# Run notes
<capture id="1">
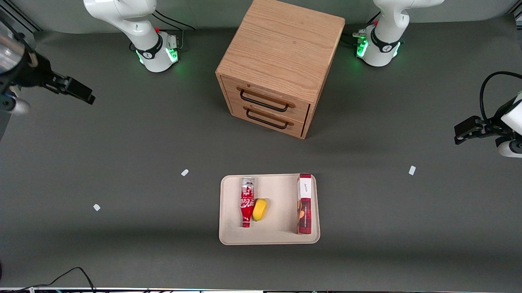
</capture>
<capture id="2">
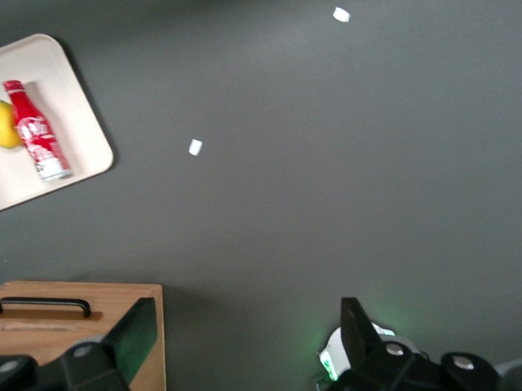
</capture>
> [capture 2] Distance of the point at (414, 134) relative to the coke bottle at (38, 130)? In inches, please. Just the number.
29.0
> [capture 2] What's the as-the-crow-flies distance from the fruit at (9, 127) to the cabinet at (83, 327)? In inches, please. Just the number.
15.5
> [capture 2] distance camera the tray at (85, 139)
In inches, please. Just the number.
24.6
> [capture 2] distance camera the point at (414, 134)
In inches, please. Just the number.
25.5
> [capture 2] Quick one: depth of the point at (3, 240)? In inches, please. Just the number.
26.1
